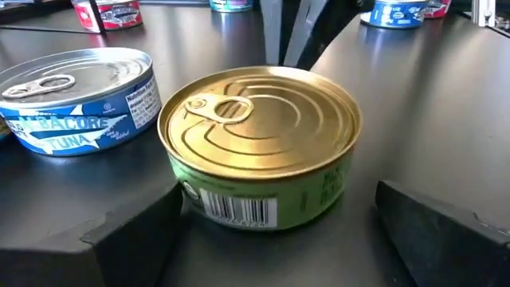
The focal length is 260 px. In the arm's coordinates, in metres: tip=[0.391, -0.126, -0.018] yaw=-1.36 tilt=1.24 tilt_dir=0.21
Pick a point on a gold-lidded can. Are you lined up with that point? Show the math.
Gold-lidded can: at (259, 124)
Spot straight below the gripper: (281, 190)
Offset right in the image ≈ -0.009 m
Offset up in the image ≈ 0.009 m
Image right, in the arm's axes = (cos(yaw), sin(yaw)) = (cos(-1.36), sin(-1.36)) = (0.209, -0.978)
Image up, in the arm's axes = (-sin(yaw), cos(yaw)) = (0.978, 0.209)
Move = offset right × image right + offset up × image up = -0.009 × (0.209, -0.978) + 0.009 × (0.978, 0.209) = (0.007, 0.011) m
New position = tip + move = (0.391, -0.126) + (0.007, 0.011) = (0.398, -0.115) m
Length of the move = √(0.007² + 0.011²) = 0.013 m
Lined up (within 0.02 m)? 0.013 < 0.02, so yes
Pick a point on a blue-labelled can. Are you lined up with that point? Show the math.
Blue-labelled can: at (80, 100)
Spot straight below the gripper: (281, 190)
Offset right in the image ≈ -0.100 m
Offset up in the image ≈ 0.041 m
Image right, in the arm's axes = (cos(yaw), sin(yaw)) = (cos(-1.36), sin(-1.36)) = (0.209, -0.978)
Image up, in the arm's axes = (-sin(yaw), cos(yaw)) = (0.978, 0.209)
Move = offset right × image right + offset up × image up = -0.100 × (0.209, -0.978) + 0.041 × (0.978, 0.209) = (0.019, 0.106) m
New position = tip + move = (0.391, -0.126) + (0.019, 0.106) = (0.410, -0.020) m
Length of the move = √(0.019² + 0.106²) = 0.108 m
Lined up (within 0.02 m)? 0.108 ≥ 0.02, so no
